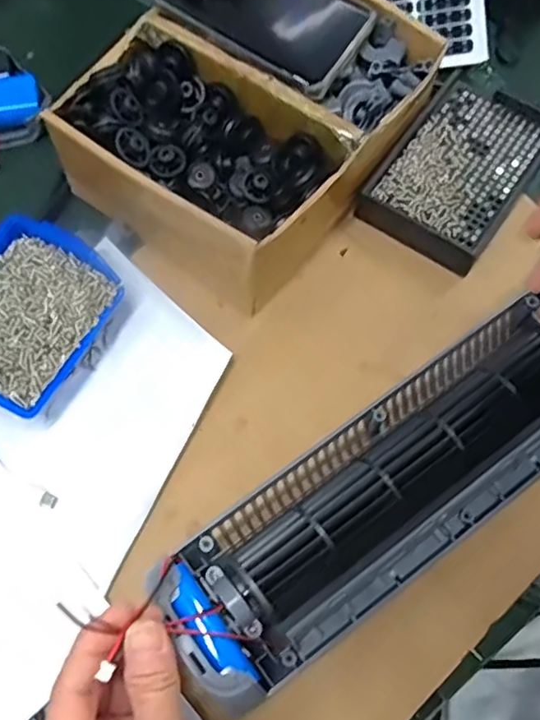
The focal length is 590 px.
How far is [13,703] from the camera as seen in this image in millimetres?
295

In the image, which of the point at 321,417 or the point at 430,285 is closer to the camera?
the point at 321,417

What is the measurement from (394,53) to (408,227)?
114 millimetres

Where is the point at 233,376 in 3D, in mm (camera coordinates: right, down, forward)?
(-24, 12, 380)

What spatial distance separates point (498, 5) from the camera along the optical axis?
1.708 ft

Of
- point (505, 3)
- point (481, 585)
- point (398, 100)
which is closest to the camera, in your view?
point (481, 585)

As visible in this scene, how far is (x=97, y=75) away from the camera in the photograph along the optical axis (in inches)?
15.39

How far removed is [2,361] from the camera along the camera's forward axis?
348 mm

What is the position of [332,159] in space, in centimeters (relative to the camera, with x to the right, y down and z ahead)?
(3.8, -12.1, 39.6)

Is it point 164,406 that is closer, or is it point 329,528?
point 329,528

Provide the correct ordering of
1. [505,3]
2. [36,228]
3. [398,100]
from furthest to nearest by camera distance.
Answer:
[505,3] > [398,100] > [36,228]

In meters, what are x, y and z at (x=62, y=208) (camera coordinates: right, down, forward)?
(-0.148, -0.104, 0.435)

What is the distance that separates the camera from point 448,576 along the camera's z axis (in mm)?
337

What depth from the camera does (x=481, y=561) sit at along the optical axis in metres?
0.34

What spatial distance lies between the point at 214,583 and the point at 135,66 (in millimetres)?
322

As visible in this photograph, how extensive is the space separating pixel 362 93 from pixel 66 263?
0.22m

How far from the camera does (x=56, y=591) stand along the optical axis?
1.044ft

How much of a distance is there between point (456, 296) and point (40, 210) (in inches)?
11.67

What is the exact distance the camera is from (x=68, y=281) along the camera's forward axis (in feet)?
1.21

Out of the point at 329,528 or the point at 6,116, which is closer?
the point at 329,528

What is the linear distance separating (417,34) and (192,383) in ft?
0.87

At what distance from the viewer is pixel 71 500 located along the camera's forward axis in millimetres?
343

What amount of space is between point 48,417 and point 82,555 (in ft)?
0.29
